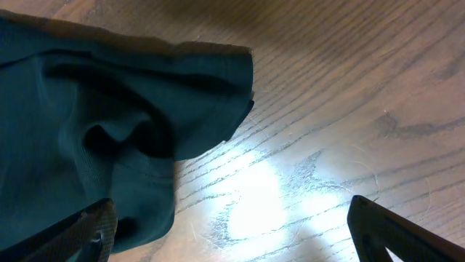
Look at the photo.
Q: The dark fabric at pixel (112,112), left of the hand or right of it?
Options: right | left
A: left
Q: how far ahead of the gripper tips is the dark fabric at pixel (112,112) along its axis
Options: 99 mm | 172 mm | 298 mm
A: 99 mm
